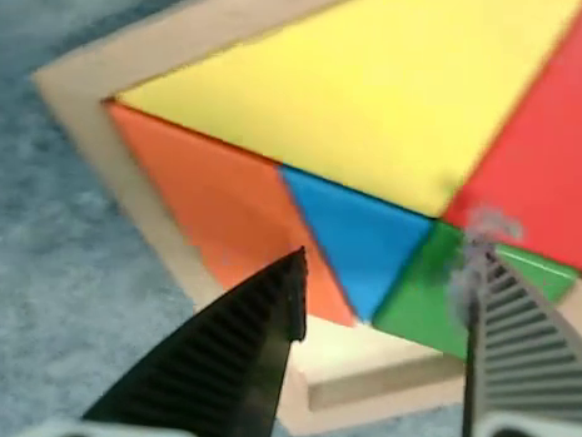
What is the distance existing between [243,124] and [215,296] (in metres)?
0.048

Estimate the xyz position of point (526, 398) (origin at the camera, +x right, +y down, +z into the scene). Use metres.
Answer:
(0.034, 0.026, 0.082)

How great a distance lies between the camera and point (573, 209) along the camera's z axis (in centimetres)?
11.4

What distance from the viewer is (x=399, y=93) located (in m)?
0.103

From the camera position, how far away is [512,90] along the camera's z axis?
0.101 m

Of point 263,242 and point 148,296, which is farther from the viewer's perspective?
point 148,296

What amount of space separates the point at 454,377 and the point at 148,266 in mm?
85

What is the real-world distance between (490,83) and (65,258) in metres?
0.109

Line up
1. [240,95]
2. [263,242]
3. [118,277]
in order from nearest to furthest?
[240,95], [263,242], [118,277]

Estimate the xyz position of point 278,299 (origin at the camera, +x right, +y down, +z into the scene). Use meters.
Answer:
(-0.002, 0.016, 0.113)

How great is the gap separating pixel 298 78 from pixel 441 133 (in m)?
0.029

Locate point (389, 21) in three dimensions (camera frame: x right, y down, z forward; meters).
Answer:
(0.017, -0.034, 0.096)

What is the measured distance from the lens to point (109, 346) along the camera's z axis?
0.538 ft

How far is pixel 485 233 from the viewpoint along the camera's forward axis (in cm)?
11.7

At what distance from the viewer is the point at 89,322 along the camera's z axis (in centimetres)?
15.9

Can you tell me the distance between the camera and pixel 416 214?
0.119m

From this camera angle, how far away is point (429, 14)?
0.095m

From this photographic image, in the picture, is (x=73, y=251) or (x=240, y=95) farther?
(x=73, y=251)

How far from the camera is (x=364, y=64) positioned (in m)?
0.101

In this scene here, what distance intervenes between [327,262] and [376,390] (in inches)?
2.01

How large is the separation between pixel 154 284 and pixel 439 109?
0.282 feet

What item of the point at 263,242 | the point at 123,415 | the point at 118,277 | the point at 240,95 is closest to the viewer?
the point at 123,415
